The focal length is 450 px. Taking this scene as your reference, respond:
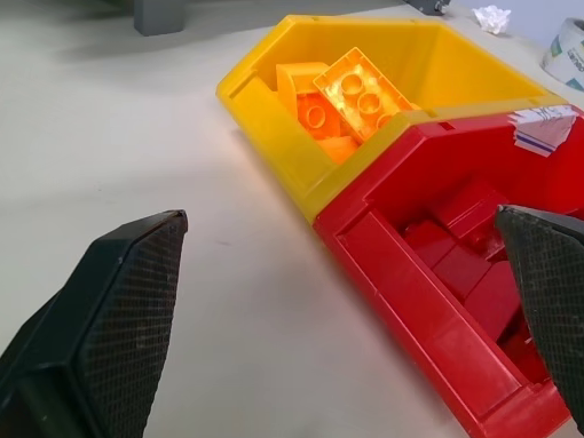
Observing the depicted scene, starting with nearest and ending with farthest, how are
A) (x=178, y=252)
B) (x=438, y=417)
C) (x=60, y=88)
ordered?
(x=178, y=252), (x=438, y=417), (x=60, y=88)

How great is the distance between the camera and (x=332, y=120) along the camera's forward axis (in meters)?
0.257

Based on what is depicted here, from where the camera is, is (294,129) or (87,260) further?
(294,129)

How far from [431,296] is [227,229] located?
0.345 feet

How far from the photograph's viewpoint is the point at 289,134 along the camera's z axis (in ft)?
0.782

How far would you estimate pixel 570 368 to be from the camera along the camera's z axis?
7.5cm

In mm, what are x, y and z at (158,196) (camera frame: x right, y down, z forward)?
(-69, -12, 235)

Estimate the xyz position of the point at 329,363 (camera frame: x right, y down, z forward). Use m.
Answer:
(0.015, 0.059, 0.187)

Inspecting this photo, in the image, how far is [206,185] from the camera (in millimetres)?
249

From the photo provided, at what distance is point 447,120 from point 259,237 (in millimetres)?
106

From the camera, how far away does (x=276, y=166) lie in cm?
23.6

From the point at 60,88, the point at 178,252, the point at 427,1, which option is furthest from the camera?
the point at 427,1

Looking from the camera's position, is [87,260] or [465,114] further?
[465,114]

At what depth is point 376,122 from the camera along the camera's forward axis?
238 millimetres

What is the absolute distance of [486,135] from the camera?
209mm

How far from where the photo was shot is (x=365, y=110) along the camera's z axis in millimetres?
240

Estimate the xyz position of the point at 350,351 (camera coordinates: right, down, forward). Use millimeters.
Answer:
(25, 56, 194)

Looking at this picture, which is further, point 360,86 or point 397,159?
point 360,86

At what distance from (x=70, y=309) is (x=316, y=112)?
0.689 ft

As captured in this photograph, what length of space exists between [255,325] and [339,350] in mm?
37

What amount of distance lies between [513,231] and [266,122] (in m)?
0.176

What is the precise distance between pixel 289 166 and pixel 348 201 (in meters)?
0.046

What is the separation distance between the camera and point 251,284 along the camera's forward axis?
0.207 m
